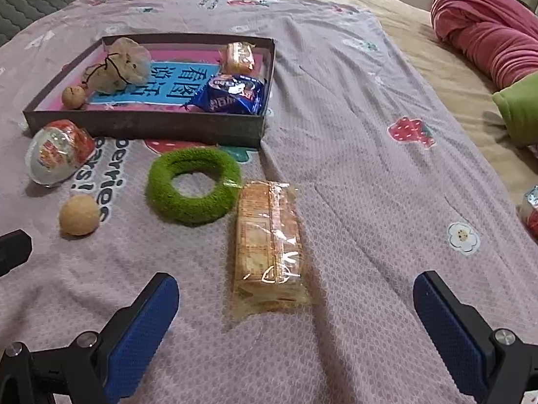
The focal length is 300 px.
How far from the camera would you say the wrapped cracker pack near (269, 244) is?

17.8 cm

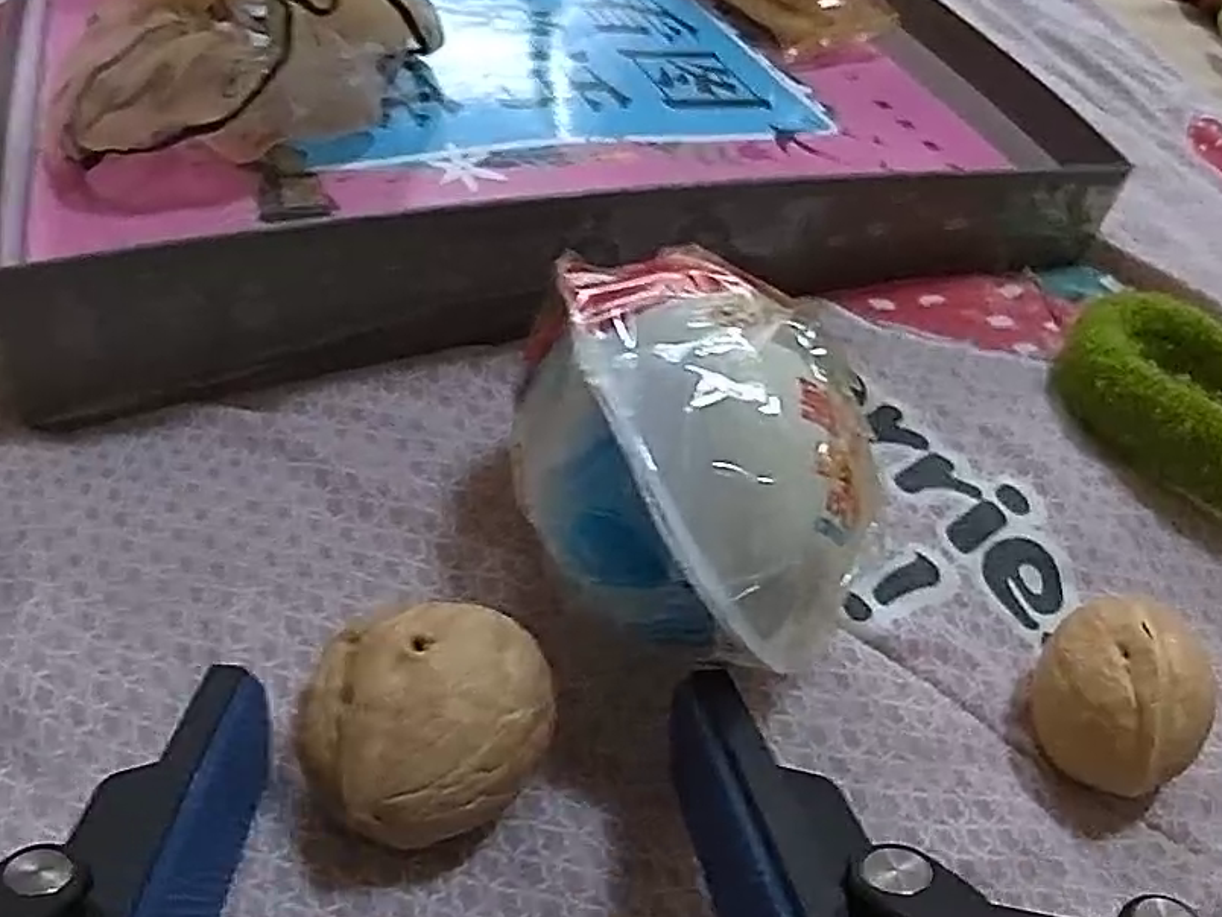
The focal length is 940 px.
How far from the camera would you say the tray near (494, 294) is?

17.9 cm

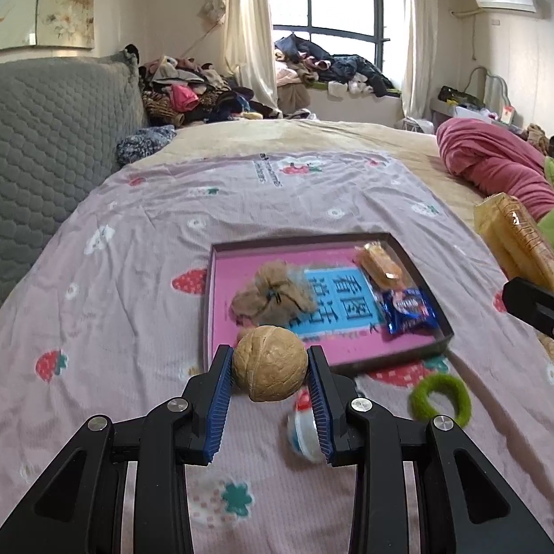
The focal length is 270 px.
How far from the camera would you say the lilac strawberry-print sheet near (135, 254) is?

44.6 cm

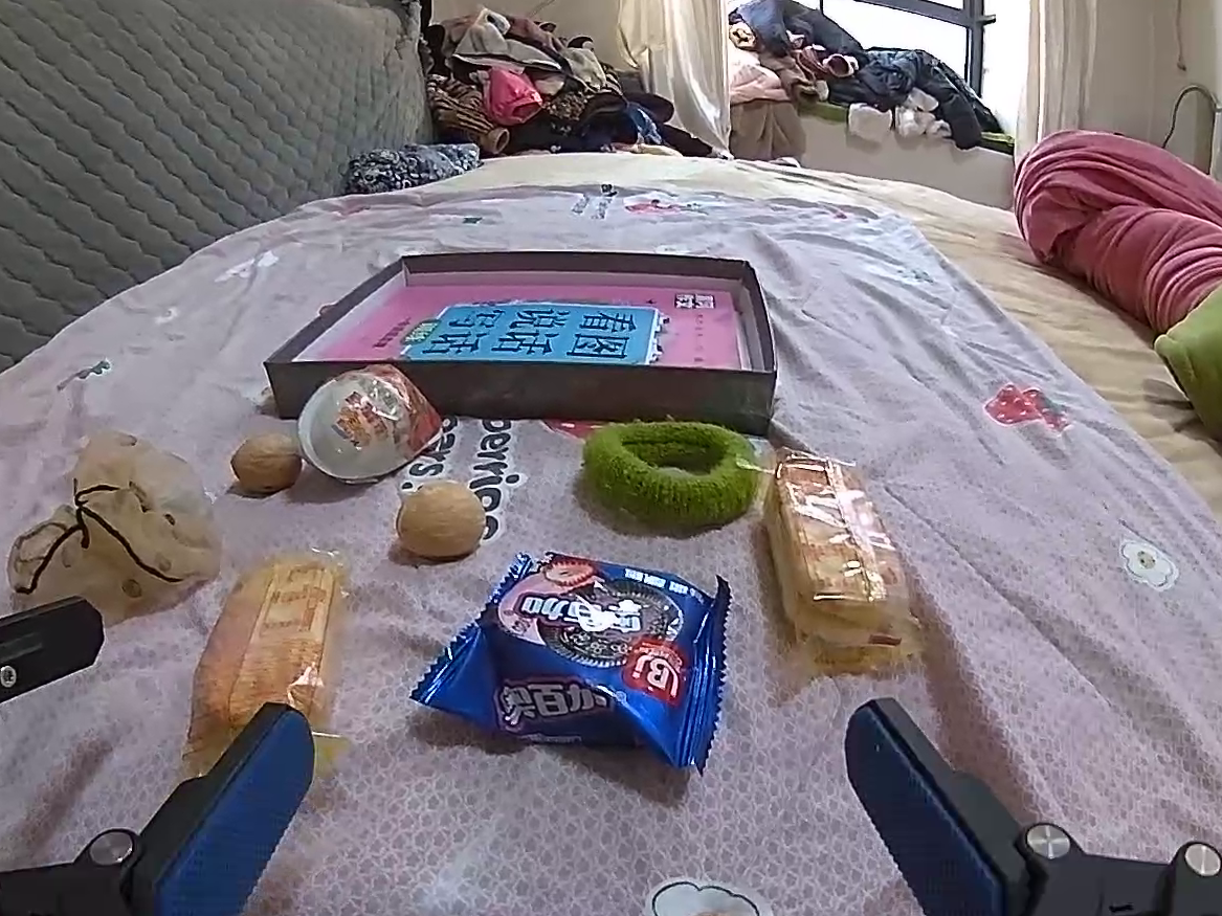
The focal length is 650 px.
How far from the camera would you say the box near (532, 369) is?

33.2 cm

